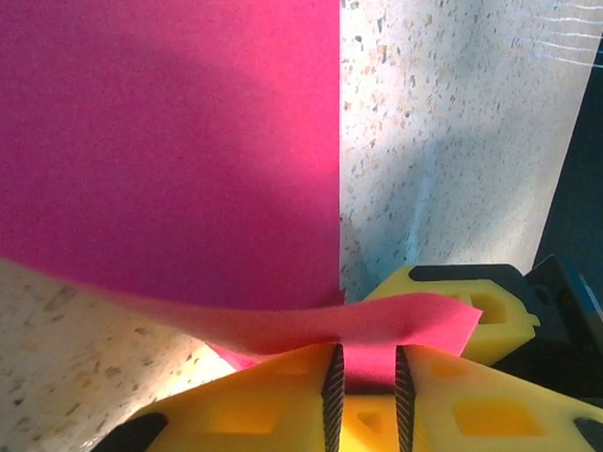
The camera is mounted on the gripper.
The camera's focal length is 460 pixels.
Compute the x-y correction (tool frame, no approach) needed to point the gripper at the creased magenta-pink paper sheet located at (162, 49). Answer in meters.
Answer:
left 0.032 m, up 0.061 m
